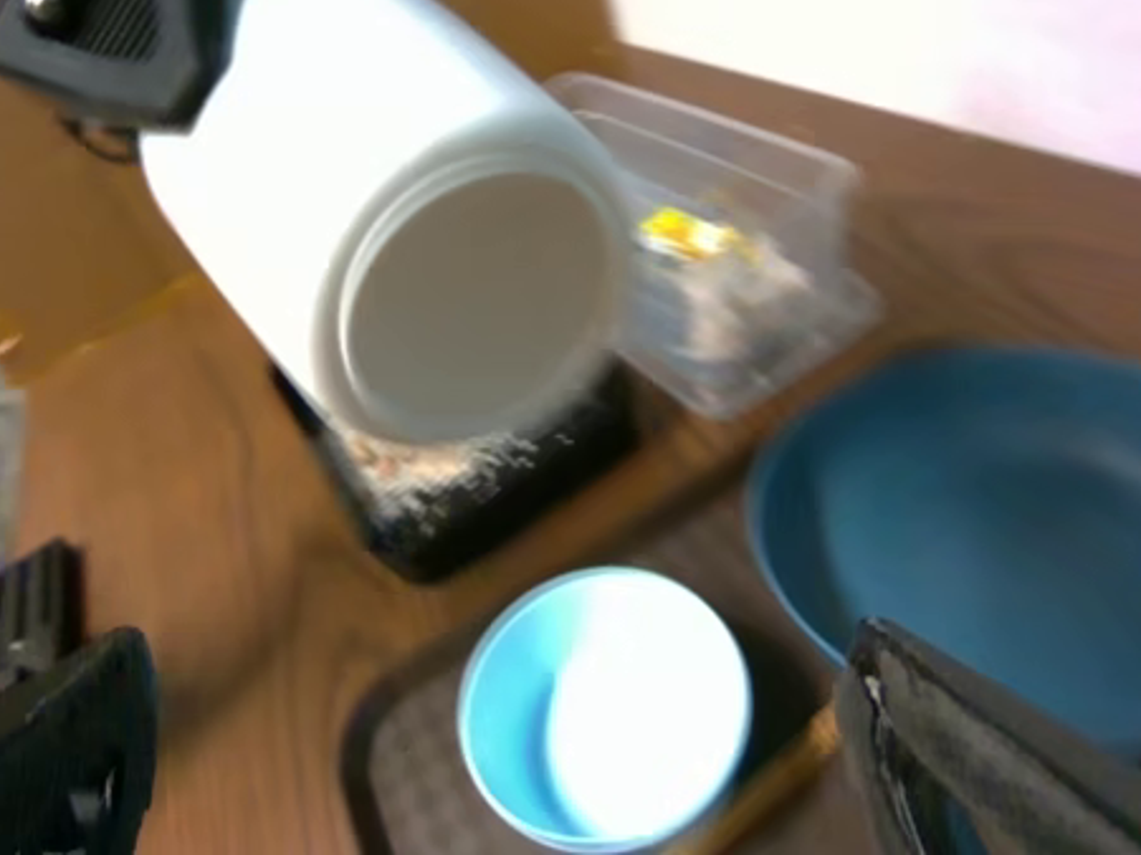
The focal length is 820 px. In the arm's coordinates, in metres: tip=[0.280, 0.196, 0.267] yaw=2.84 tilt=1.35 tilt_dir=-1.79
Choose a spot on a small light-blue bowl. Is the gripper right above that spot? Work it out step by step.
Small light-blue bowl: pixel (605, 679)
Where the gripper would land: below the picture
Error right in the picture ≈ -0.040 m
Error up in the picture ≈ 0.169 m
Picture right, in the arm's axes = (cos(yaw), sin(yaw)) = (cos(2.84), sin(2.84)) = (-0.955, 0.297)
Picture up, in the arm's axes = (-sin(yaw), cos(yaw)) = (-0.297, -0.955)
Move = error right · picture right + error up · picture up = -0.040 · (-0.955, 0.297) + 0.169 · (-0.297, -0.955) = (-0.012, -0.173) m
New position = tip + move = (0.280, 0.196) + (-0.012, -0.173) = (0.268, 0.023) m
Length of the move = √((-0.012)² + (-0.173)²) = 0.173 m
Lined up (within 0.02 m)? 0.173 ≥ 0.02, so no
